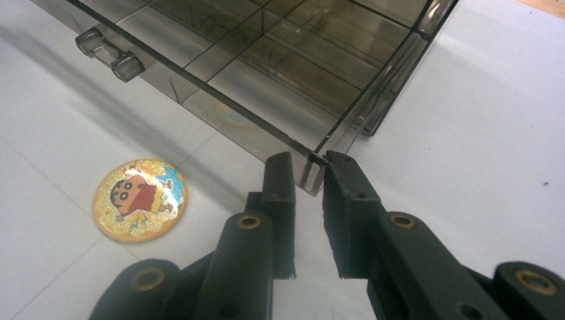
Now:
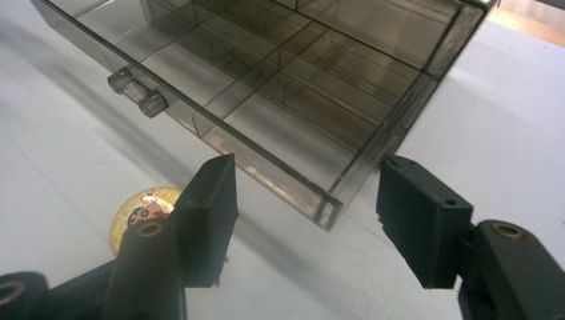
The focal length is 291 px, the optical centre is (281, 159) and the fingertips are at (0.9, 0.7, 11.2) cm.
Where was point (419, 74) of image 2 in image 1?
[408, 32]
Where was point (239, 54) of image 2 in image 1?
[220, 17]
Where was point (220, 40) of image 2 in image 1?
[200, 3]
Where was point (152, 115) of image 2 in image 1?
[127, 79]
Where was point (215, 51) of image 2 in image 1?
[195, 16]
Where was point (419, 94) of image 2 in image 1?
[408, 55]
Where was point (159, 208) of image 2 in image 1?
[143, 180]
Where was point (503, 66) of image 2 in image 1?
[489, 32]
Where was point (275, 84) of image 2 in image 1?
[258, 50]
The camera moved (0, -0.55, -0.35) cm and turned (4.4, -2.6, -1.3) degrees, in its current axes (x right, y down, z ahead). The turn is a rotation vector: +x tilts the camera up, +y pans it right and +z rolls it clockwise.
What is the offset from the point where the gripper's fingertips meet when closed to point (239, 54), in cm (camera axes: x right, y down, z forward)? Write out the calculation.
Same point in image 1: (220, 17)
Lens distortion: small
With the camera's turn undone = (220, 17) rotated by (-4.4, 2.6, 1.3) degrees = (238, 44)
Shift in y = 44 - 54 = -10 px
Pixels from centre = 44 - 159 = -115 px
Depth = (focal length * move down - pixels from centre * move ahead) / shift = (291 * (-0.55) - (-115) * (-0.35)) / (-10) = (-160.05 - 40.25) / (-10) = -200.3 / (-10) = 20.0 cm
Right of the camera = (x - centre x) * depth / focal length = (239 - 281) * 20.0 / 291 = -2.9 cm
Down from the camera = (y - centre y) * depth / focal length = (54 - 159) * 20.0 / 291 = -7.2 cm
From the fingertips = (right, down, depth) - fingertips = (-2.9, -7.2, 20.0) - (0.9, 0.7, 11.2) = (-3.8, -7.9, 8.8) cm
If I closed now, would that point be between the fingertips? no
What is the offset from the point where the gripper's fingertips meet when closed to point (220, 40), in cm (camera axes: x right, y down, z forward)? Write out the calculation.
Same point in image 1: (200, 3)
Lens distortion: small
With the camera's turn undone = (200, 3) rotated by (-4.4, 2.6, 1.3) degrees = (220, 31)
Shift in y = 31 - 40 = -9 px, too small to triangulate
Depth ≈ 21.0 cm
Right of the camera = (x - centre x) * depth / focal length = (220 - 281) * 21.0 / 291 = -4.4 cm
Down from the camera = (y - centre y) * depth / focal length = (40 - 159) * 21.0 / 291 = -8.6 cm
From the fingertips = (right, down, depth) - fingertips = (-4.4, -8.6, 21.0) - (0.9, 0.7, 11.2) = (-5.3, -9.3, 9.8) cm
If I closed now, would that point be between the fingertips? no
